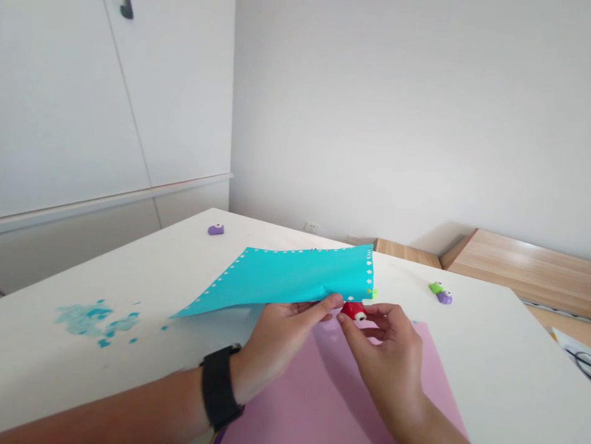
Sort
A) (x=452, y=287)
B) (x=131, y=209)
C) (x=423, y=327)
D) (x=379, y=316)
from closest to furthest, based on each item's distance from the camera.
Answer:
(x=379, y=316), (x=423, y=327), (x=452, y=287), (x=131, y=209)

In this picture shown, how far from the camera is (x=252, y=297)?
1.026ft

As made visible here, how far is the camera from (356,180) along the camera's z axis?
1024mm

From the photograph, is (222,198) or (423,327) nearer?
(423,327)

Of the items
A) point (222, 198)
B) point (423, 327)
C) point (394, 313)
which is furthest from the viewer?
point (222, 198)

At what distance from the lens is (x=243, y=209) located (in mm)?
1243

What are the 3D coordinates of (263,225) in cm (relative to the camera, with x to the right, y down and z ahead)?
(-8.4, 1.5, 60.6)

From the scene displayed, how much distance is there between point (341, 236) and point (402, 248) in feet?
1.321

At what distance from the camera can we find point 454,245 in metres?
0.919

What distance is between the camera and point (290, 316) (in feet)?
0.817

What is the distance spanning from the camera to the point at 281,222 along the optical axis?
1266 millimetres

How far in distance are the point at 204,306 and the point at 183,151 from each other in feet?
6.859

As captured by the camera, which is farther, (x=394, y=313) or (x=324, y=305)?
(x=324, y=305)

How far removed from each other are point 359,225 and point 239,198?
71.7cm

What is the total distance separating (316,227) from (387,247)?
0.478m

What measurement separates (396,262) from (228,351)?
458 millimetres

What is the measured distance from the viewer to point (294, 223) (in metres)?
1.260

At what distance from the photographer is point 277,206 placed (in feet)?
3.991

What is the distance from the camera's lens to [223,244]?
1.701ft

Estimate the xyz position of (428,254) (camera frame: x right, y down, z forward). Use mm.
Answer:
(803, 270, 1015)

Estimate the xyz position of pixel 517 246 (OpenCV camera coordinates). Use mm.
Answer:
(1107, 173, 703)

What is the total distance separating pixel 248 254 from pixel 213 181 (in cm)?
68.1
